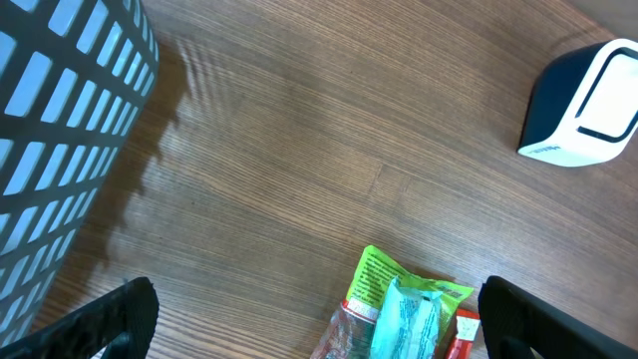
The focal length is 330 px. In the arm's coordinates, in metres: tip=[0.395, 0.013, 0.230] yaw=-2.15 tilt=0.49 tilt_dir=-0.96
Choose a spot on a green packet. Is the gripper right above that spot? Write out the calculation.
Green packet: pixel (377, 270)
Going straight down, the gripper lands at: (273, 211)
Error right in the picture: about 0.106 m
Error up in the picture: about -0.060 m
Picture right, in the arm's axes = (cos(yaw), sin(yaw)) = (cos(-2.15), sin(-2.15)) = (-0.547, -0.837)
Picture up, in the arm's axes = (-sin(yaw), cos(yaw)) = (0.837, -0.547)
Move = error right * picture right + error up * picture up = 0.106 * (-0.547, -0.837) + (-0.060) * (0.837, -0.547) = (-0.108, -0.056) m
Goal = tip + move = (0.395, 0.013) + (-0.108, -0.056) = (0.287, -0.043) m
Distance to move = sqrt((-0.108)^2 + (-0.056)^2) = 0.122 m
Lined up (within 0.02 m)? 0.122 >= 0.02, so no
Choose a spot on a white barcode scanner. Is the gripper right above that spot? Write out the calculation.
White barcode scanner: pixel (581, 120)
Going straight down, the gripper lands at: (273, 211)
Error right in the picture: about 0.302 m
Error up in the picture: about 0.097 m
Picture right, in the arm's axes = (cos(yaw), sin(yaw)) = (cos(-2.15), sin(-2.15)) = (-0.547, -0.837)
Picture up, in the arm's axes = (-sin(yaw), cos(yaw)) = (0.837, -0.547)
Move = error right * picture right + error up * picture up = 0.302 * (-0.547, -0.837) + 0.097 * (0.837, -0.547) = (-0.084, -0.306) m
Goal = tip + move = (0.395, 0.013) + (-0.084, -0.306) = (0.311, -0.293) m
Distance to move = sqrt((-0.084)^2 + (-0.306)^2) = 0.317 m
Lined up (within 0.02 m)? 0.317 >= 0.02, so no
